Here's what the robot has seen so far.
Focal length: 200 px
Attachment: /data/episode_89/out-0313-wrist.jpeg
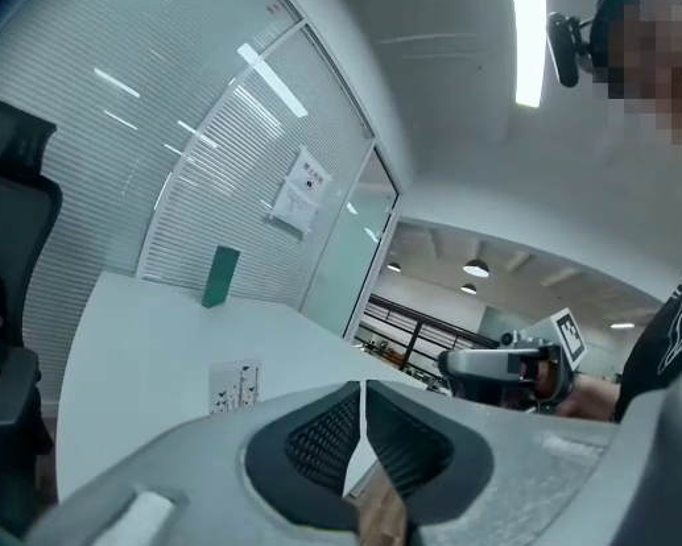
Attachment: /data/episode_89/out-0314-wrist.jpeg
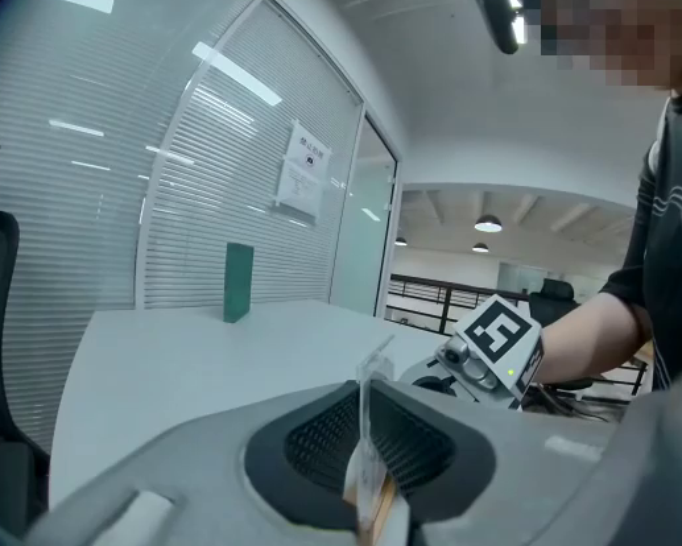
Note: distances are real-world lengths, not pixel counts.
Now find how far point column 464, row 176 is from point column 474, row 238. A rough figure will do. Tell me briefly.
Best guess: 11 ft.
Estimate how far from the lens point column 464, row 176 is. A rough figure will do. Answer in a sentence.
It's 6 ft away.
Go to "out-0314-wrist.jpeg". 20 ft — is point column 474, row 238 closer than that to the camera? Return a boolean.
True
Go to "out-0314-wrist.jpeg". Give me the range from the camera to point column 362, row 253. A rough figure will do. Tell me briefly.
6 ft or so.
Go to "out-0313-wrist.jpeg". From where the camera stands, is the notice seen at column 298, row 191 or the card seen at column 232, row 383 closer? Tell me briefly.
Closer: the card
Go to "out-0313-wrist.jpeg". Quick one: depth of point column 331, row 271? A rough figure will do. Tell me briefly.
About 6 ft.
